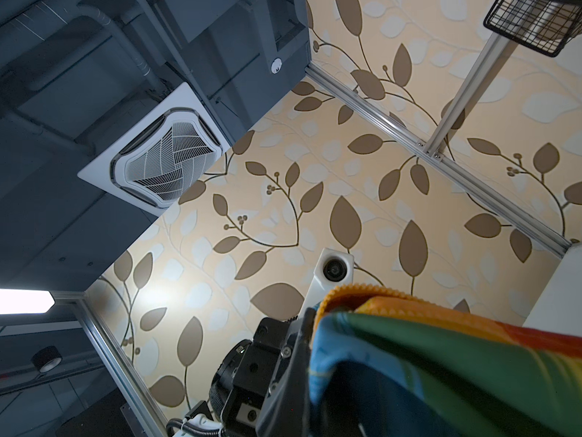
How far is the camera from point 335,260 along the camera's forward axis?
0.255m

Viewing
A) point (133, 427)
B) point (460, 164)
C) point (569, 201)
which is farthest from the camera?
point (133, 427)

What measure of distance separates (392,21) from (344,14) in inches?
6.15

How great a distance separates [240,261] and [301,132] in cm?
45.0

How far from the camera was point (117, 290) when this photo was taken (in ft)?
2.649

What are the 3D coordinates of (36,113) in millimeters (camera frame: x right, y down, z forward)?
(-1507, -589, 1623)

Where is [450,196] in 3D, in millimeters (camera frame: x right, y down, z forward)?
(487, -61, 708)

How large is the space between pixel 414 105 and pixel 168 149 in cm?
199.3

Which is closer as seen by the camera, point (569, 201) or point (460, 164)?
point (569, 201)

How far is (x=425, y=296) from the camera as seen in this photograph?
648 mm

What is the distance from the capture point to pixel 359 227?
0.731m

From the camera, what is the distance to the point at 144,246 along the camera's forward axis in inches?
32.76

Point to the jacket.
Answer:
(488,380)

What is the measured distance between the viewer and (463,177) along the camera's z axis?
0.690 metres

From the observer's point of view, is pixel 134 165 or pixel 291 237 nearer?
pixel 291 237

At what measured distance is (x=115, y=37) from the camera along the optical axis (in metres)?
1.566

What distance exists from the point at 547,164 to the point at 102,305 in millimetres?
1224

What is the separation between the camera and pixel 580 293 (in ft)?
1.450
